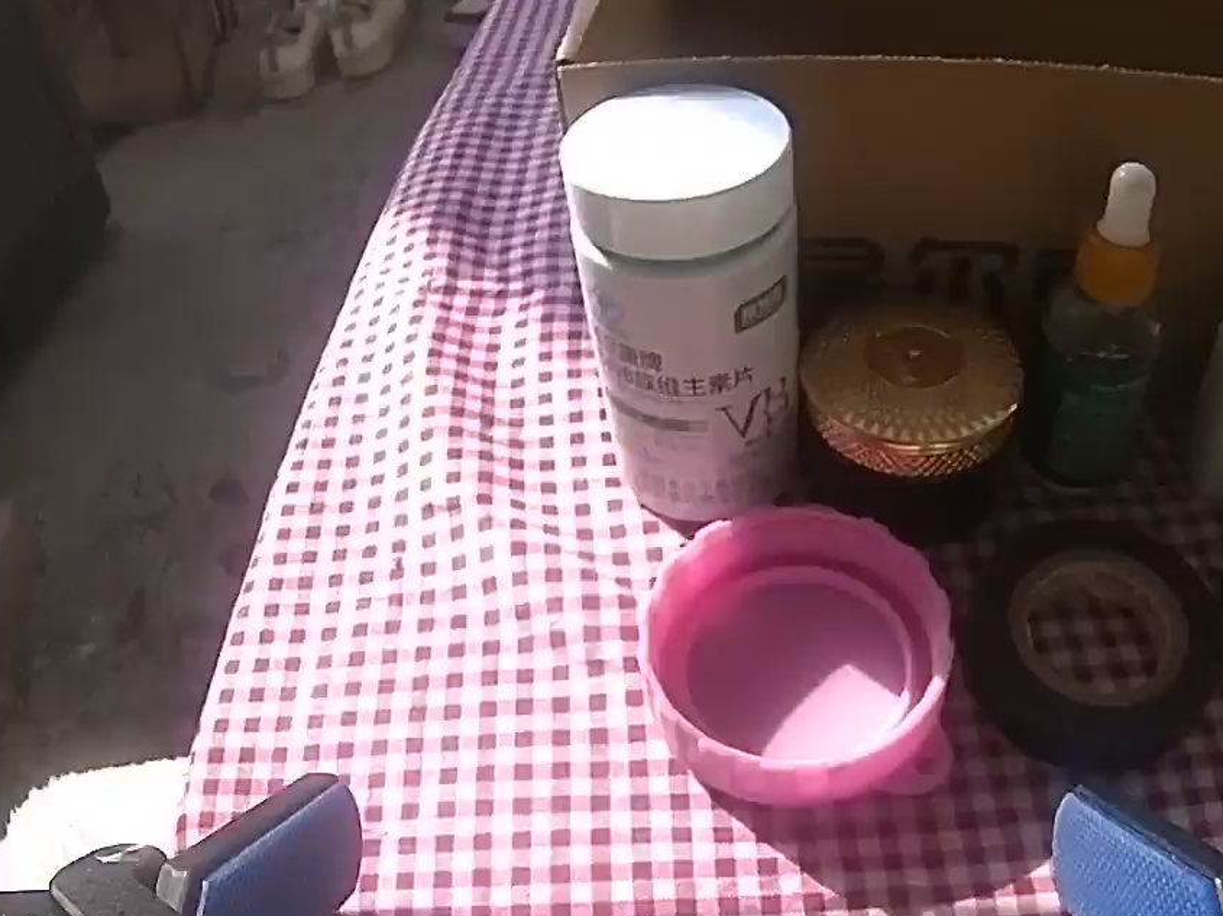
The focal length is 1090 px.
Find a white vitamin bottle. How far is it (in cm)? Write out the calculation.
Pixel: (683, 306)
Opposite edges: (588, 320), (796, 293)
Size in pixels = sqrt((796 - 588)**2 + (320 - 293)**2) = 210 px
Real size ~ 4.7 cm
Depth = focal length * real size / size in pixels = 1090 * 4.7 / 210 = 24.4 cm
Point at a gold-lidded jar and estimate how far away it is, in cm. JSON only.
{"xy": [911, 414], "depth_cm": 25.0}
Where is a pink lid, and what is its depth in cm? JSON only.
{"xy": [799, 675], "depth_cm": 25.2}
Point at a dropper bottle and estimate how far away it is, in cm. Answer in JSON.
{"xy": [1106, 334], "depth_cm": 24.6}
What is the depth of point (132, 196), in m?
1.309
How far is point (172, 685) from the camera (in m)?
0.814
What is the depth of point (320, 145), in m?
1.332
